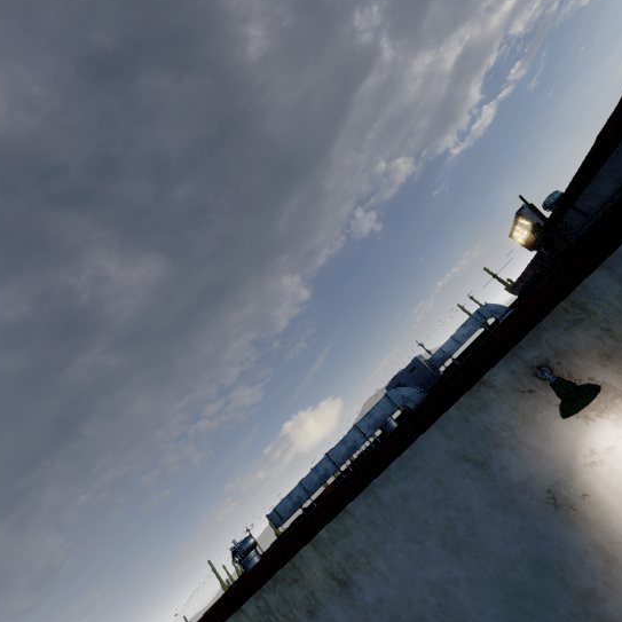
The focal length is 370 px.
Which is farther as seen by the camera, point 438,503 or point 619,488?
point 438,503

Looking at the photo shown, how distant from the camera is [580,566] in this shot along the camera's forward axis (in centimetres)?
398

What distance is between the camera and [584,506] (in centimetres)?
398

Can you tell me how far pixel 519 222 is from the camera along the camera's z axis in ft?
61.7

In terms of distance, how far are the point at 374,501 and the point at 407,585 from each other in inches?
40.3

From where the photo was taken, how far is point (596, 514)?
3.94m

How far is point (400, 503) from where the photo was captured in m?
4.75

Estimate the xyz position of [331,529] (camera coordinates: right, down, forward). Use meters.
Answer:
(0.28, 3.01, 5.12)

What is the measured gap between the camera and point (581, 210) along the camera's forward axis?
770cm

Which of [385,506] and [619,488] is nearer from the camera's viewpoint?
[619,488]

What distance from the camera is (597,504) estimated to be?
3941 mm

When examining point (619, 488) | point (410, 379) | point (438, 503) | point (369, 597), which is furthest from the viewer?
point (410, 379)

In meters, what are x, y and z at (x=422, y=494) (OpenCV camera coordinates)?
(1.37, 2.27, 4.65)

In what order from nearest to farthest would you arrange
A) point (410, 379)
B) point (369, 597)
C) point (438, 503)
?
1. point (438, 503)
2. point (369, 597)
3. point (410, 379)

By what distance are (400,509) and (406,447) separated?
81cm

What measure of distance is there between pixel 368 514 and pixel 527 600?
72.6 inches

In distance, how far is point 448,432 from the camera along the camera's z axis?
455 centimetres

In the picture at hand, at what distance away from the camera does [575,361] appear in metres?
4.05

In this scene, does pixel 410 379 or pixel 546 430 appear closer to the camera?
pixel 546 430

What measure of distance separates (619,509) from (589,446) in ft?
2.07

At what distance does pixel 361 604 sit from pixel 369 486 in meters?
1.53

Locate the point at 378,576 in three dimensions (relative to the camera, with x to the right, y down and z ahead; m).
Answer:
(0.87, 3.42, 4.83)

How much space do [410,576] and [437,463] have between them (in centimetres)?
147
